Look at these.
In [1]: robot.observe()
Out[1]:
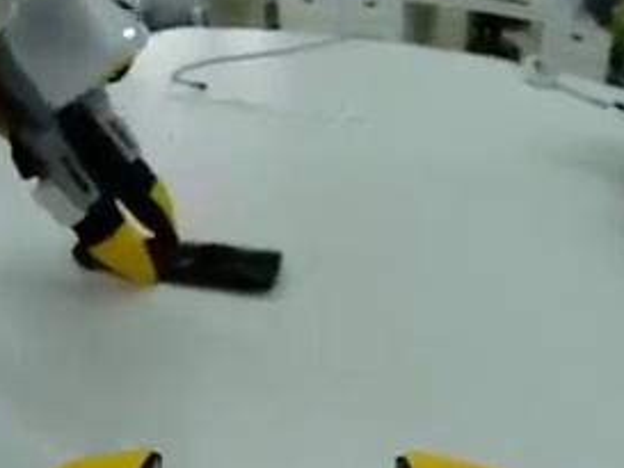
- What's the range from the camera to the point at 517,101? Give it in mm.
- roughly 709 mm
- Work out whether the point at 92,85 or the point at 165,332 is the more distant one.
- the point at 165,332
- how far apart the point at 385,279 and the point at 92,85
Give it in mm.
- roughly 222 mm
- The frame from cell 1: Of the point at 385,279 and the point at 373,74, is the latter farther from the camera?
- yes
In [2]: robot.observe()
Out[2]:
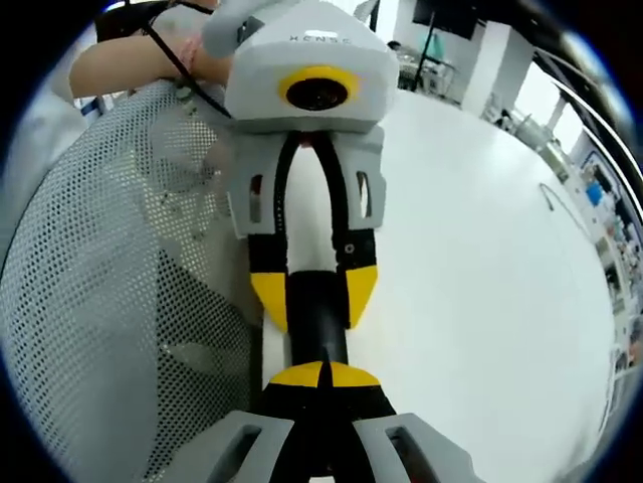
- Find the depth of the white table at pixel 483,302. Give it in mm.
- roughly 164 mm
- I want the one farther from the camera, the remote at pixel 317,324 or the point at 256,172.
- the remote at pixel 317,324
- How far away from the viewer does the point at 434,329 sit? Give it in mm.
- roughly 152 mm
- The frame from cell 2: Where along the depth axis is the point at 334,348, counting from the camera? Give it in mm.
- roughly 132 mm
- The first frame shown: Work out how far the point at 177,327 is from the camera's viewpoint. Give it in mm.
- roughly 279 mm
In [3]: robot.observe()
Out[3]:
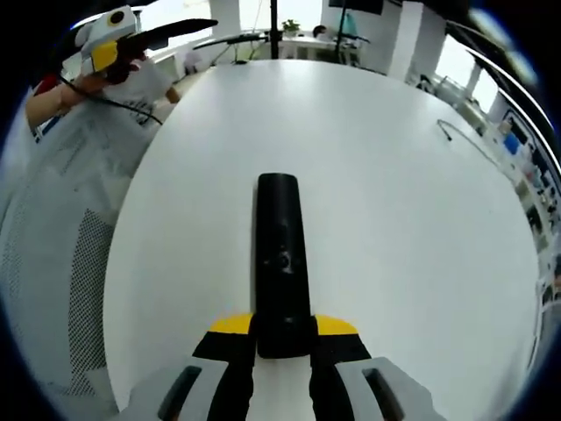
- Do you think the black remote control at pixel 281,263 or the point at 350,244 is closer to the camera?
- the black remote control at pixel 281,263
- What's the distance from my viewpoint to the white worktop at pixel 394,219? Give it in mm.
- roughly 161 mm
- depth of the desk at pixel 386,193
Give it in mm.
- roughly 176 mm
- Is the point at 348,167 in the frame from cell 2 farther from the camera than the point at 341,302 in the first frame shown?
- no
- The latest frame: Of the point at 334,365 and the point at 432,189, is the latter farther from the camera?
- yes
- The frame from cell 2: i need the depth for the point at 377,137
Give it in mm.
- roughly 100 mm
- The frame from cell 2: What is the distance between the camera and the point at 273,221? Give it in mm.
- roughly 110 mm
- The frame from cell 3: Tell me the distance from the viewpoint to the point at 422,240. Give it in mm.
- roughly 151 mm
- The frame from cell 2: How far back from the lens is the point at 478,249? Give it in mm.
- roughly 194 mm
